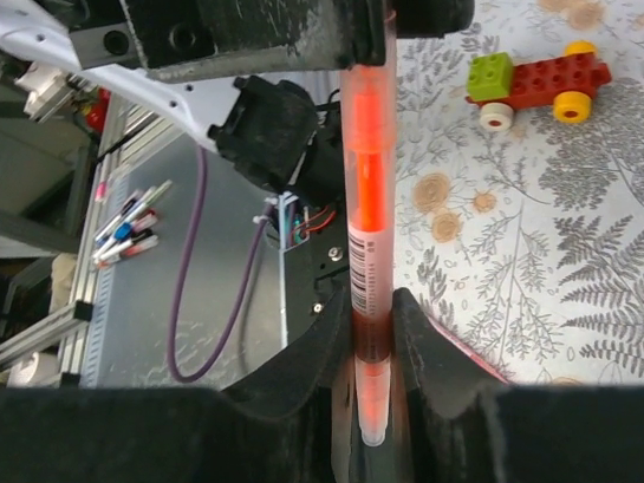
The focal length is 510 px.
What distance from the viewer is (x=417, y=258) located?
44.3 cm

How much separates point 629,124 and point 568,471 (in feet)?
1.333

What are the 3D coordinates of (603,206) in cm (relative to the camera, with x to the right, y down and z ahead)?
(20.4, -2.6, 35.0)

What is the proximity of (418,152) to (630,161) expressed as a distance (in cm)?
19.1

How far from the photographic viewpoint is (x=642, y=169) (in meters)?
0.341

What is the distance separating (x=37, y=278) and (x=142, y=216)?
2.123 metres

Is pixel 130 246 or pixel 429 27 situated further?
pixel 130 246

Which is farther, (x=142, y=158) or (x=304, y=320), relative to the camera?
(x=142, y=158)

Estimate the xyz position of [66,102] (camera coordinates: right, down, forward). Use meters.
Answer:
(-0.612, -0.337, 1.291)

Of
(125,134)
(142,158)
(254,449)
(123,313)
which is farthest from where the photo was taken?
(125,134)

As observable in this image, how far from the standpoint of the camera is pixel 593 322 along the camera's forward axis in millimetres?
328

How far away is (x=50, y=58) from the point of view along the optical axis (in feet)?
1.385

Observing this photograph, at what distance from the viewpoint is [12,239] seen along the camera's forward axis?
87.02 inches

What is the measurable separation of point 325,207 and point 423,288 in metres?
0.145

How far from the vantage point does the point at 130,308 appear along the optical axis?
0.723 m

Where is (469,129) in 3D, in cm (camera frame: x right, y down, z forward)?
(13.6, -10.3, 45.6)

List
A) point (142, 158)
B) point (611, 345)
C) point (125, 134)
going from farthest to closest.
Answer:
point (125, 134) → point (142, 158) → point (611, 345)

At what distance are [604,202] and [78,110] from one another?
8.976 feet

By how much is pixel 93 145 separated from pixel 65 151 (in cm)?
42.9

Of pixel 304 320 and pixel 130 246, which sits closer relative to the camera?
pixel 304 320

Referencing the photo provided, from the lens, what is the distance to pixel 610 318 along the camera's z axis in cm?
32.1

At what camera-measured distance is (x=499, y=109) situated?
41.3 centimetres

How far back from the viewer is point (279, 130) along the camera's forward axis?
0.429 m
